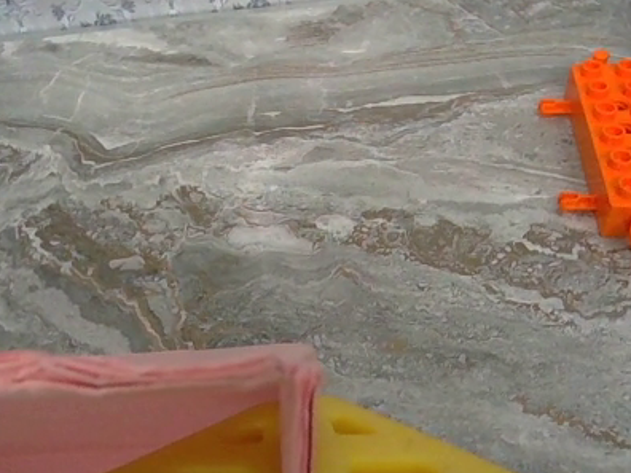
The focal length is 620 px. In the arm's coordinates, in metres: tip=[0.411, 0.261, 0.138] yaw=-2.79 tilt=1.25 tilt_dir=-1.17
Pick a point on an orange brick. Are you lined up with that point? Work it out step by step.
Orange brick: at (625, 150)
Spot straight below the gripper: below the picture
Offset right in the picture ≈ 0.126 m
Offset up in the picture ≈ 0.154 m
Picture right, in the arm's axes = (cos(yaw), sin(yaw)) = (cos(-2.79), sin(-2.79)) = (-0.939, -0.344)
Picture up, in the arm's axes = (-sin(yaw), cos(yaw)) = (0.344, -0.939)
Move = offset right × picture right + offset up × picture up = 0.126 × (-0.939, -0.344) + 0.154 × (0.344, -0.939) = (-0.065, -0.188) m
Goal = tip + move = (0.411, 0.261) + (-0.065, -0.188) = (0.346, 0.073) m
Distance to move = √((-0.065)² + (-0.188)²) = 0.199 m
Lined up (within 0.02 m)? 0.199 ≥ 0.02, so no
